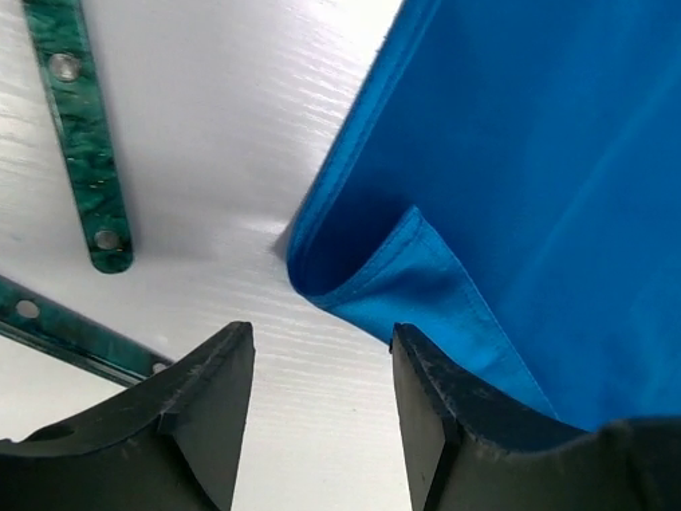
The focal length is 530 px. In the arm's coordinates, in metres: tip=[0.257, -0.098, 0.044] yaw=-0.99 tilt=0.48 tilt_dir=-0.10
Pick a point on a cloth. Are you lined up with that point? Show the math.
Cloth: pixel (540, 193)
Going straight down, the gripper lands at: (291, 273)
Error right in the picture ≈ 0.098 m
Error up in the picture ≈ 0.016 m
Picture right, in the arm's axes = (cos(yaw), sin(yaw)) = (cos(-0.99), sin(-0.99)) = (0.549, -0.836)
Picture up, in the arm's axes = (-sin(yaw), cos(yaw)) = (0.836, 0.549)
Move = error right · picture right + error up · picture up = 0.098 · (0.549, -0.836) + 0.016 · (0.836, 0.549) = (0.067, -0.073) m
Goal = tip + move = (0.257, -0.098) + (0.067, -0.073) = (0.324, -0.171) m
Distance to move = √(0.067² + (-0.073)²) = 0.099 m
Lined up (within 0.02 m)? 0.099 ≥ 0.02, so no
